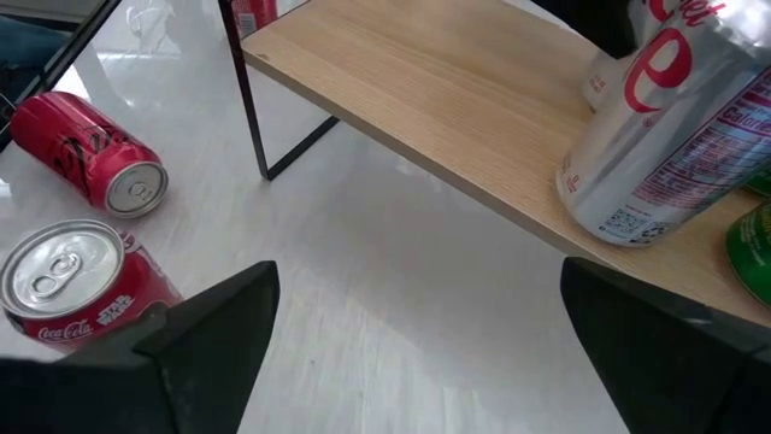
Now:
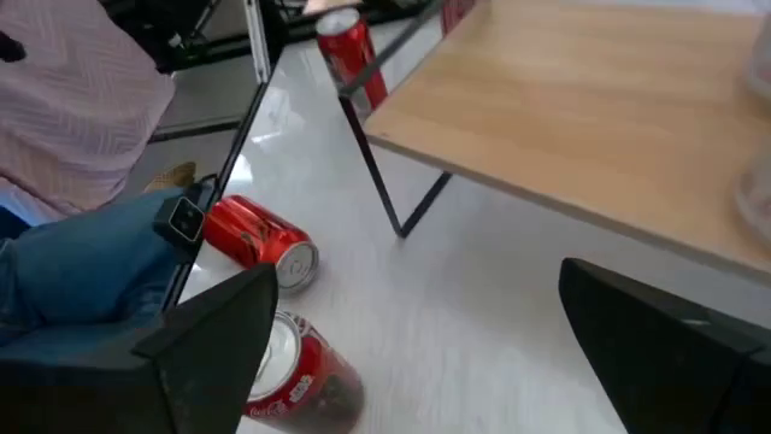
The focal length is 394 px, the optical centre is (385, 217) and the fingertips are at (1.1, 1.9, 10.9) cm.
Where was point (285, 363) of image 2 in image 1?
[99, 280]
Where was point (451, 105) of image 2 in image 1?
[341, 46]
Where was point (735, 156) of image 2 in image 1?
[562, 144]
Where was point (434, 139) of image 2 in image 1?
[318, 74]
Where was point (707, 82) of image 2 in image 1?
[554, 83]
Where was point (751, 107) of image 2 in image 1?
[579, 110]
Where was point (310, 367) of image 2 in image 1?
[131, 287]
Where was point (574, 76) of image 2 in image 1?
[455, 50]
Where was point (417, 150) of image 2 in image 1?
[298, 80]
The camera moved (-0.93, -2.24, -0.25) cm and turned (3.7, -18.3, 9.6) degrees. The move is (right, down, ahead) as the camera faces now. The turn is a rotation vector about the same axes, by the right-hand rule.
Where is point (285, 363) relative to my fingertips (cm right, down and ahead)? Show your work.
Match in image 1: (99, 280)
Lens distortion: small
Without the rotation = (99, 280) rotated by (-3.7, 18.3, -9.6) degrees = (270, 326)
Parallax in y = 326 − 363 = -37 px
Pixels from centre = 326 − 217 = 109 px
Depth = (focal length × move down − pixels from centre × move ahead) ÷ parallax = (394 × (-2.24) − 109 × (-0.25)) ÷ (-37) = (-882.56 − (-27.25)) ÷ (-37) = -855.31 ÷ (-37) = 23.1 cm
Right of the camera = (x − centre x) × depth ÷ focal length = (285 − 385) × 23.1 ÷ 394 = -5.9 cm
Down from the camera = (y − centre y) × depth ÷ focal length = (363 − 217) × 23.1 ÷ 394 = 8.6 cm
Offset = (right, down, depth) − fingertips = (-5.9, 8.6, 23.1) − (1.1, 1.9, 10.9) = (-7.0, 6.7, 12.2) cm
Would closing now pinch that exact spot? no
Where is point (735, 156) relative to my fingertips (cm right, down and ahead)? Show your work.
Match in image 1: (562, 144)
Lens distortion: small
Without the rotation = (562, 144) rotated by (-3.7, 18.3, -9.6) degrees = (723, 110)
Parallax in y = 110 − 156 = -46 px
Pixels from centre = 110 − 217 = -107 px
Depth = (focal length × move down − pixels from centre × move ahead) ÷ parallax = (394 × (-2.24) − (-107) × (-0.25)) ÷ (-46) = (-882.56 − 26.75) ÷ (-46) = -909.31 ÷ (-46) = 19.8 cm
Right of the camera ≈ 17.8 cm
Down from the camera ≈ -3.1 cm
Offset = (right, down, depth) − fingertips = (17.8, -3.1, 19.8) − (1.1, 1.9, 10.9) = (16.7, -5.0, 8.9) cm
Would closing now pinch that exact spot? no
